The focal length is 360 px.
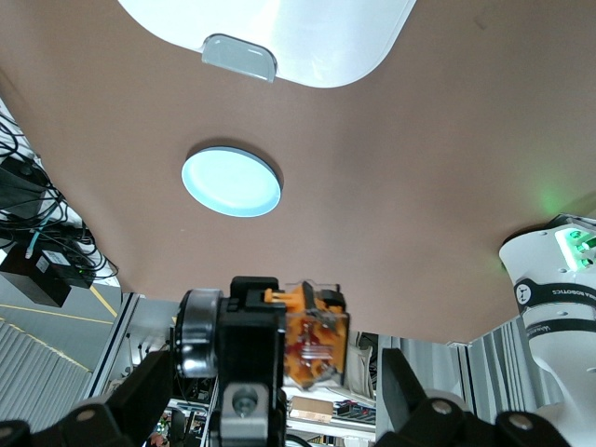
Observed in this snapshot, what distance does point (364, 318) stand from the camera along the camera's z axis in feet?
3.788

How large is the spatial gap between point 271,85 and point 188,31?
218 mm

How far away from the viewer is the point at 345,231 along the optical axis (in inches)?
30.25

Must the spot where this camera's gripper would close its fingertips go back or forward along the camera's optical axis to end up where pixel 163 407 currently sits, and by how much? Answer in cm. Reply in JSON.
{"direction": "back", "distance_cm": 2.4}

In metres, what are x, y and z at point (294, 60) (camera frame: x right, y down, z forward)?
(-0.005, -0.140, 0.304)

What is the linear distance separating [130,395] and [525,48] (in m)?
0.515

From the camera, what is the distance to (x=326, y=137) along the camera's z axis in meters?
0.565

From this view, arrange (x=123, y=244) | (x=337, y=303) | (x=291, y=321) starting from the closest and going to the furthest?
1. (x=291, y=321)
2. (x=337, y=303)
3. (x=123, y=244)

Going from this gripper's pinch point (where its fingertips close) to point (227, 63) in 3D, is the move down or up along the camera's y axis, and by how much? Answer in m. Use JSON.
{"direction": "up", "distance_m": 0.199}

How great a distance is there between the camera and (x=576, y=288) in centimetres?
59.9

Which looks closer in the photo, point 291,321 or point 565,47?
point 291,321

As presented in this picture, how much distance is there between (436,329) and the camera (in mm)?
1153

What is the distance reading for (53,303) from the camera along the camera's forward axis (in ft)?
3.555

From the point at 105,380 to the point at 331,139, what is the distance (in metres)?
1.031

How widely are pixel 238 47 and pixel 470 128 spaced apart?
37.2 centimetres

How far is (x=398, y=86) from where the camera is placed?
1.571 ft

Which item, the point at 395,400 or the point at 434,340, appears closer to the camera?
the point at 395,400

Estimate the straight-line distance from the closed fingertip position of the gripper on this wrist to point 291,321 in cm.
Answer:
9.5

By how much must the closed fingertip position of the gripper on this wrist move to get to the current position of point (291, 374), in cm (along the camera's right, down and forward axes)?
(0.5, 5.0, 9.9)

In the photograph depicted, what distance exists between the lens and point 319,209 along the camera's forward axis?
0.718 metres

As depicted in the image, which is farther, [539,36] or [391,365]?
[539,36]

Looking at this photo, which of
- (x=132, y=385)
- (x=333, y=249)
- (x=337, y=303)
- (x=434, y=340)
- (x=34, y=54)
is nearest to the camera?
(x=132, y=385)

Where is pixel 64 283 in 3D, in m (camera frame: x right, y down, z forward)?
(-0.733, 0.182, 1.111)

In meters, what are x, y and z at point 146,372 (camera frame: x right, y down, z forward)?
(-0.056, 0.054, 0.130)

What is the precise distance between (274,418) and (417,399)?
0.164 m

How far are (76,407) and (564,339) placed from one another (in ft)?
2.232

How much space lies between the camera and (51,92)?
0.559m
